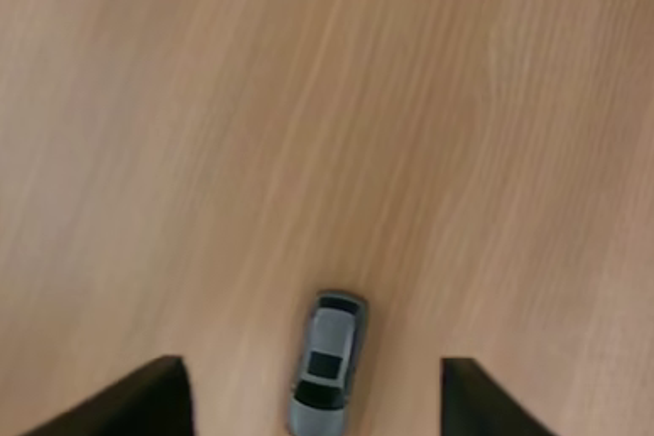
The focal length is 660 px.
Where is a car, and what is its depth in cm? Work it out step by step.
Pixel: (335, 335)
Edge pixels: (300, 362), (353, 373)
Span in pixels = sqrt((353 - 300)^2 + (373 - 362)^2) = 54 px
Real span ≈ 2.3 cm
Depth = focal length * real span / span in pixels = 660 * 2.3 / 54 = 28.1 cm
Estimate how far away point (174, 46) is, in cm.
31.2
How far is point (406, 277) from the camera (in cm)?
31.0
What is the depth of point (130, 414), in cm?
10.0
